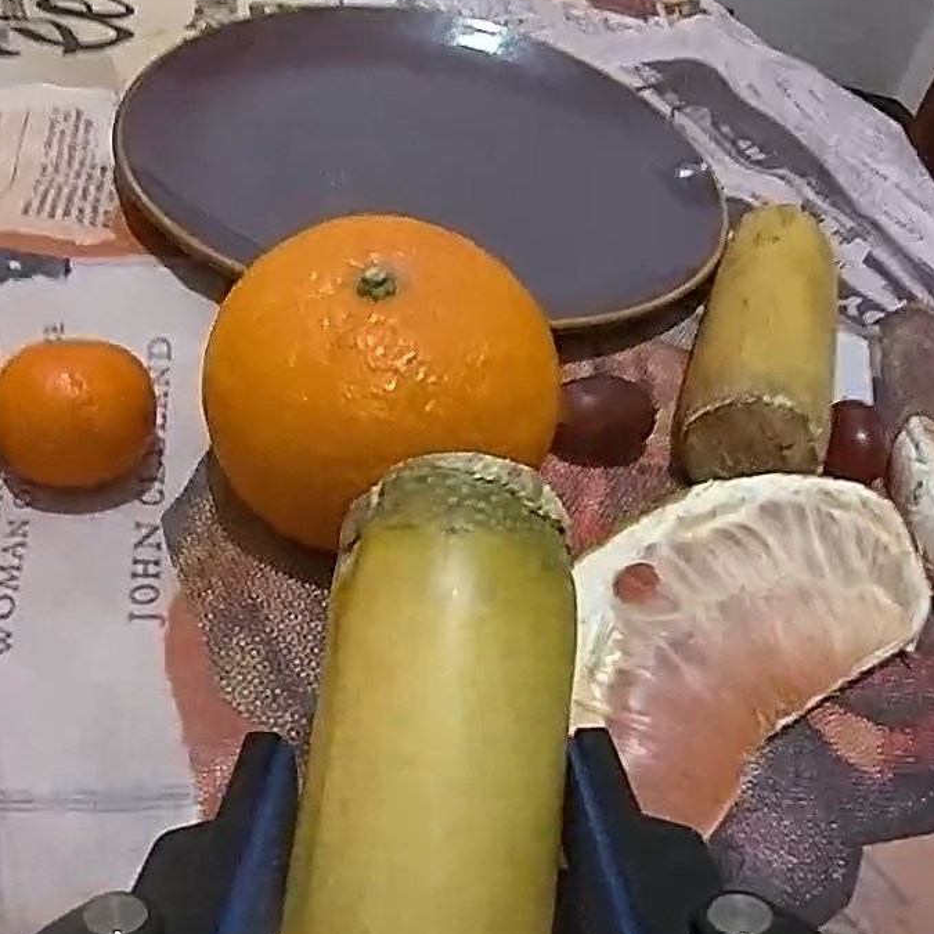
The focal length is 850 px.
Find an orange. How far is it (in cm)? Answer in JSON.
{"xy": [372, 343], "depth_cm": 13.4}
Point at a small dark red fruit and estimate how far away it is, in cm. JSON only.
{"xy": [857, 450], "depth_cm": 19.4}
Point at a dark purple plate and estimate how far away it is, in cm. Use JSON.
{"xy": [273, 125], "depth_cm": 24.6}
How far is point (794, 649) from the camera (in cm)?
14.8
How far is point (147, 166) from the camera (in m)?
0.21
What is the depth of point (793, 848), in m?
0.14
